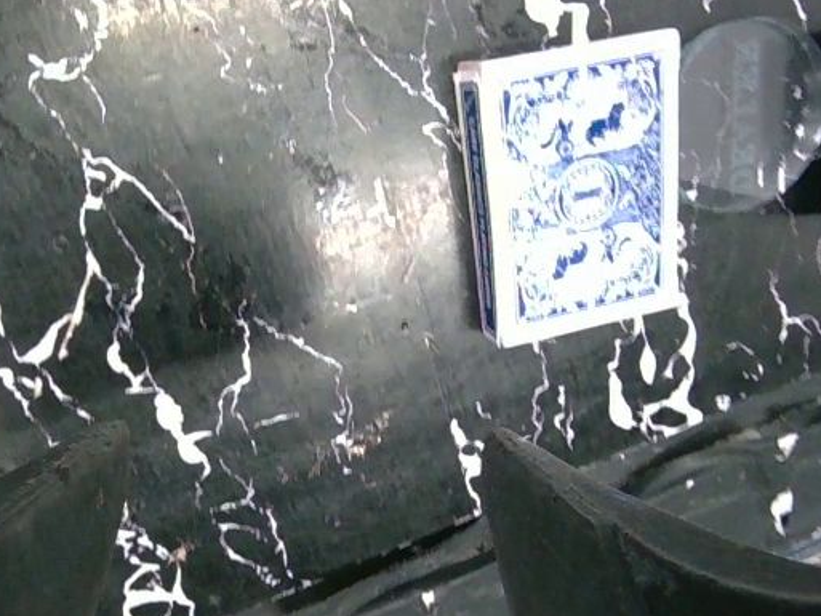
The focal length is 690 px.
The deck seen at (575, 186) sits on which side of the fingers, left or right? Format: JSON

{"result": "right"}

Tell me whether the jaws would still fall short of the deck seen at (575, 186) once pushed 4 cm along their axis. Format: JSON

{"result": true}

